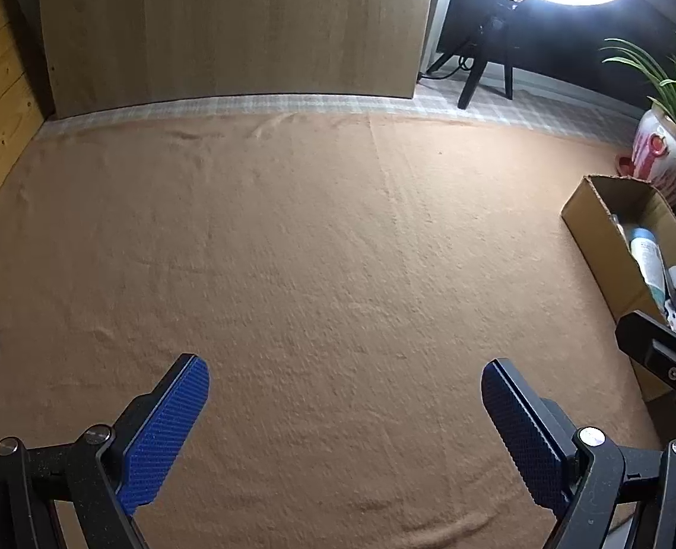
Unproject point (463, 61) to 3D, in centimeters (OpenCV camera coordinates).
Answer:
(23.9, -40.3, 58.3)

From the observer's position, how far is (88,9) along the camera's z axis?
0.306 meters

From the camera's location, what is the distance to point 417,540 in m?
0.198

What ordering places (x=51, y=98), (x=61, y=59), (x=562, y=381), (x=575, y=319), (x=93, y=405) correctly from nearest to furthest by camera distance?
(x=93, y=405) → (x=562, y=381) → (x=575, y=319) → (x=61, y=59) → (x=51, y=98)

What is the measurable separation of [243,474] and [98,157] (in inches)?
15.25

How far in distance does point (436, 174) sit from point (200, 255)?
10.59 inches

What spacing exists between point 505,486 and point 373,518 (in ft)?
0.334

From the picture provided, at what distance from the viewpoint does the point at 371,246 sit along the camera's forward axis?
33.1 cm

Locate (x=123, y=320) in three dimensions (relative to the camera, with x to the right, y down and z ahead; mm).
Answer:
(-177, 40, 264)

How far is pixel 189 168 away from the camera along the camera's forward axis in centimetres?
36.4

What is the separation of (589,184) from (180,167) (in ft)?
1.493

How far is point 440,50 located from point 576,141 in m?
0.290

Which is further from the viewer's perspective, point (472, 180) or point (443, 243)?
point (472, 180)

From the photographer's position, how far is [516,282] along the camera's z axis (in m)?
0.325

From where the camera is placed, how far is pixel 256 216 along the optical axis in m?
0.336

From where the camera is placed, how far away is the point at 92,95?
0.399 meters

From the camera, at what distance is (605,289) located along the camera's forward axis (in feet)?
1.061

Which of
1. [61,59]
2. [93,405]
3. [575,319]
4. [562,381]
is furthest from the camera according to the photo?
[61,59]

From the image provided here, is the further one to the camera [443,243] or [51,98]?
[51,98]

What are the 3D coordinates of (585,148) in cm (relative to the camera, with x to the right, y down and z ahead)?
(42.6, -21.2, 49.9)

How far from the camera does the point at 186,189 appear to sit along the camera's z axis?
347mm

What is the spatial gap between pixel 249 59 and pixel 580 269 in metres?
0.489

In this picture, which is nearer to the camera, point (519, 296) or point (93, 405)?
point (93, 405)
